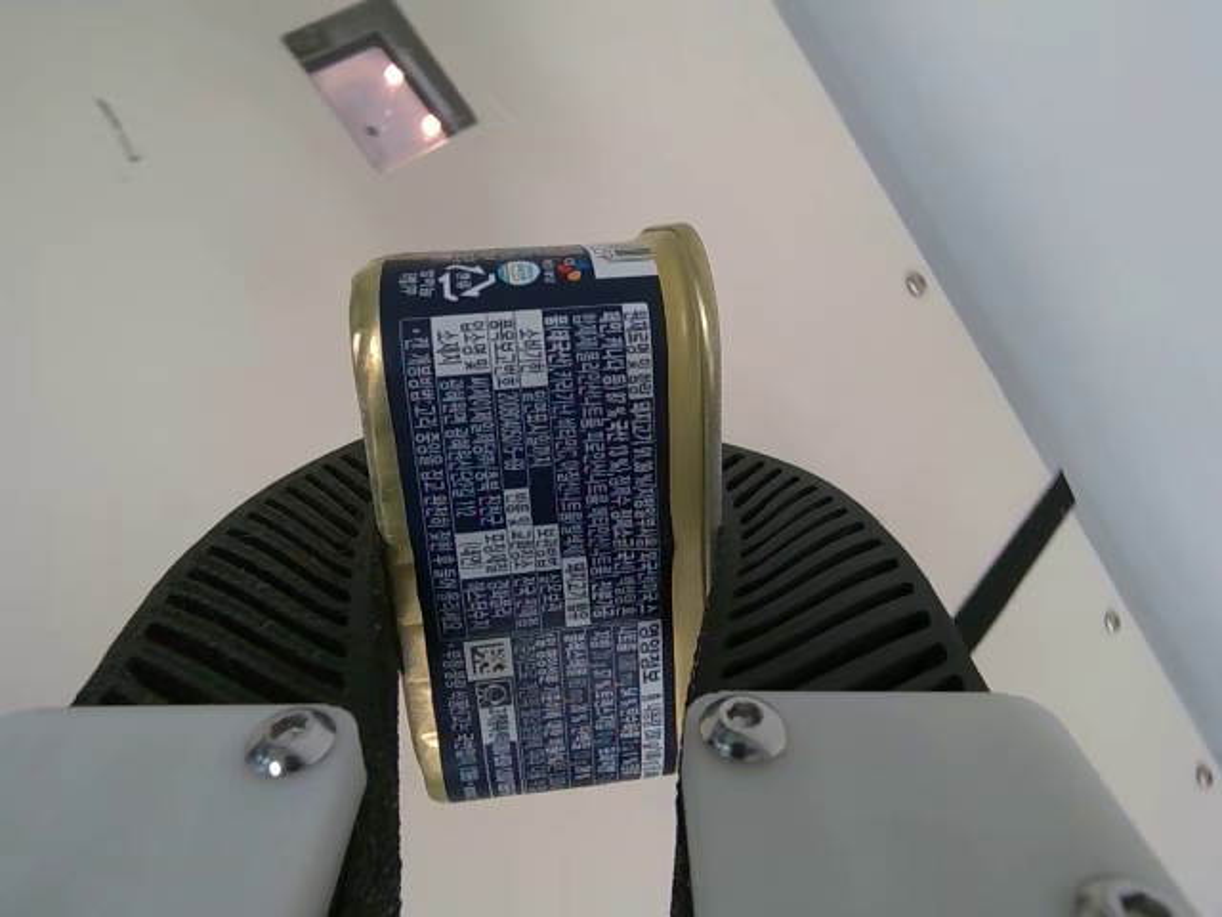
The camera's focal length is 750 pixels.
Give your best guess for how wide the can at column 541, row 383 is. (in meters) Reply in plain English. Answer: Width-wise, the can at column 541, row 383 comes in at 0.045m.
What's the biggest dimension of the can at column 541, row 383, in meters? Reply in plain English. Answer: The span of the can at column 541, row 383 along its longest direction is 0.077m.
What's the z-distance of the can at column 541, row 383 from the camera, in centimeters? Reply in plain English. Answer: The can at column 541, row 383 is at a depth of 9.5cm.
